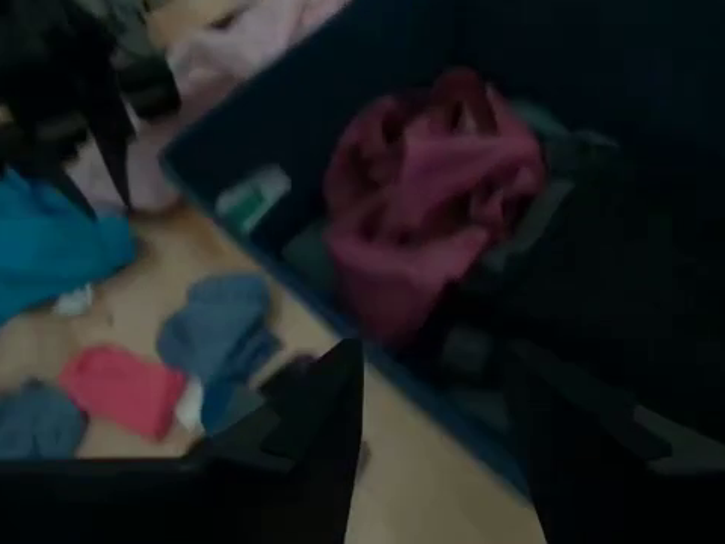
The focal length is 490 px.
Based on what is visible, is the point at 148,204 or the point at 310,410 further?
the point at 148,204

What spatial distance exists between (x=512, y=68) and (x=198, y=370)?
14.87 inches

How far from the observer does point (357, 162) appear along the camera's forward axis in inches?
13.67

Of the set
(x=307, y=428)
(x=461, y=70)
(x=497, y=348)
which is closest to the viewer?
(x=307, y=428)

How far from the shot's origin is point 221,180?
292 millimetres

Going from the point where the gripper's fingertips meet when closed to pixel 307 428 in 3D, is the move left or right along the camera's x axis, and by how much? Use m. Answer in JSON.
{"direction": "left", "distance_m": 0.023}

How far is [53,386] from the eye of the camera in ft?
1.609

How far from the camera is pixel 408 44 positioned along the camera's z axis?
0.332 m

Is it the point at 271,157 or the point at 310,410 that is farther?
the point at 271,157

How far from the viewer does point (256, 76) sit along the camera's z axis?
10.79 inches

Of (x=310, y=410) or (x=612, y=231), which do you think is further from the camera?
(x=612, y=231)

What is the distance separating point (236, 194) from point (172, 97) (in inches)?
7.55

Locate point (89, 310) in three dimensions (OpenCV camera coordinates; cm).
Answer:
(-28.8, 4.1, 53.4)

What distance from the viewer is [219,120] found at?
27.3cm

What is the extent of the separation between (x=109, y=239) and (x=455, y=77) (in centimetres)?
38.3

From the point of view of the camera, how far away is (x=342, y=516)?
0.274 feet

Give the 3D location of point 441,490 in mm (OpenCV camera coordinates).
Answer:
(67, 182, 408)

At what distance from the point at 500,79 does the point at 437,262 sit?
175 mm

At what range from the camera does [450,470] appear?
41.4 centimetres

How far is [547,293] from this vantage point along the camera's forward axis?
0.969ft

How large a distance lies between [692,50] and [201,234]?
0.472m

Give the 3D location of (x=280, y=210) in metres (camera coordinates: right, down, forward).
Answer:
(-0.055, -0.041, 0.336)

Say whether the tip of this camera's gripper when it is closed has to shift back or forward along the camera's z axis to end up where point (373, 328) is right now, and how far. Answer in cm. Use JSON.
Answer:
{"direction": "forward", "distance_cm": 20.4}

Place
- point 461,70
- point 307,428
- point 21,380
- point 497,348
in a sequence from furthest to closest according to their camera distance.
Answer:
point 21,380
point 461,70
point 497,348
point 307,428

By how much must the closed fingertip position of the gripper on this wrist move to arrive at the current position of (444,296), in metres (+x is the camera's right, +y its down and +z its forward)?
(0.034, -0.004, 0.189)

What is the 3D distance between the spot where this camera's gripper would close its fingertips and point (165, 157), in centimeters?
20.7

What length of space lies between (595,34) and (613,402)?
32.4 cm
